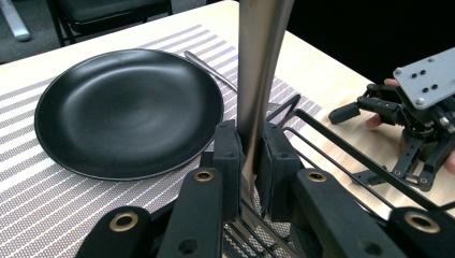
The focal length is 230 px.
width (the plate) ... 205 mm
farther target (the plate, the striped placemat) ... The plate
